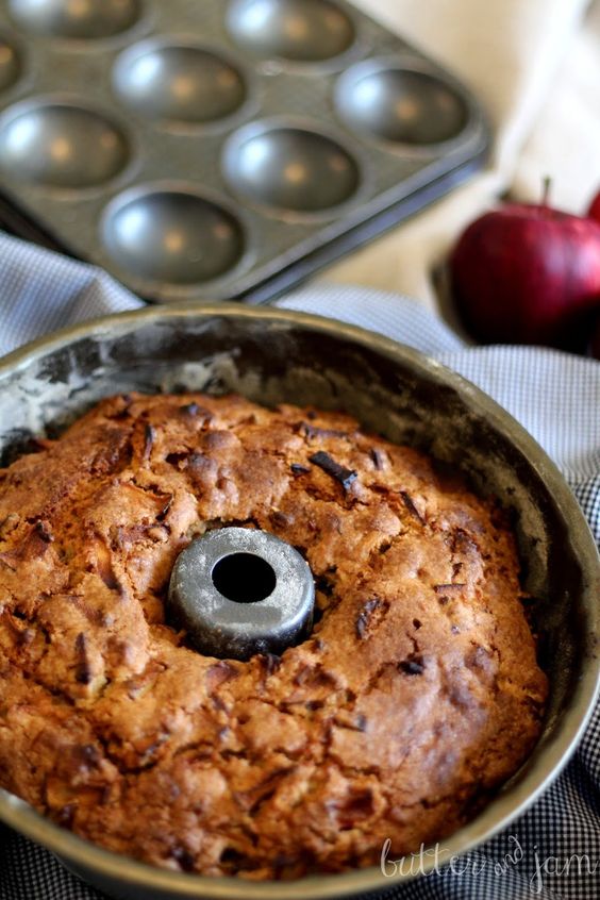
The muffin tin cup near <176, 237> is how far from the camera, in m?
0.759m or so.
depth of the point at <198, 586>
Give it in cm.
Estimated at 52.5cm.
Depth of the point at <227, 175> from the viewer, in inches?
Roughly 29.9in.
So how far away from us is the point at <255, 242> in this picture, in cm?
It's about 74.1cm away.
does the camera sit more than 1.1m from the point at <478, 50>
nope
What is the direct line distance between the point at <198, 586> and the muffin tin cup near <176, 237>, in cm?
Roughly 27.4cm.
